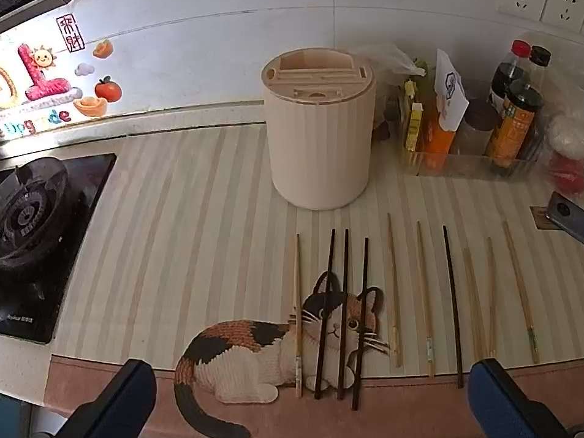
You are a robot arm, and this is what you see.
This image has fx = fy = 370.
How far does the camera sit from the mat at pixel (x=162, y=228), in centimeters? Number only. 55.1
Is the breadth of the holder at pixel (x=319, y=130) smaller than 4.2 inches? nope
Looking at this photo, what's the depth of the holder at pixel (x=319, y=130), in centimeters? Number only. 43.3
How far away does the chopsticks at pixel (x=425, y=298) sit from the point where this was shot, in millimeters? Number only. 494
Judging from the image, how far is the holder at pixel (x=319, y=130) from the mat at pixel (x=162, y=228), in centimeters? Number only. 29.3
